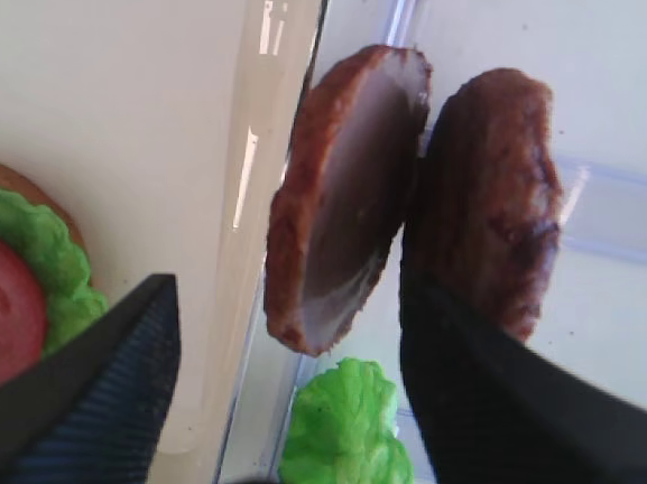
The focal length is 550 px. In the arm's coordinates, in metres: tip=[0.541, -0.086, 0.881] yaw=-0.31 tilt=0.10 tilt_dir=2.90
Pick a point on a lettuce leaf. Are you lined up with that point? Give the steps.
Lettuce leaf: at (341, 441)
Where the gripper would land: (293, 288)
Gap right in the picture ~ 0.016 m
Gap up in the picture ~ -0.112 m
Picture right, in the arm's axes = (cos(yaw), sin(yaw)) = (cos(-0.31), sin(-0.31)) = (0.952, -0.305)
Picture up, in the arm's axes = (-sin(yaw), cos(yaw)) = (0.305, 0.952)
Move = gap right * picture right + gap up * picture up = 0.016 * (0.952, -0.305) + (-0.112) * (0.305, 0.952) = (-0.019, -0.112) m
New position = tip + move = (0.541, -0.086) + (-0.019, -0.112) = (0.522, -0.198) m
Length of the move = sqrt((-0.019)**2 + (-0.112)**2) = 0.114 m
Lined up (within 0.02 m)? 0.114 >= 0.02, so no
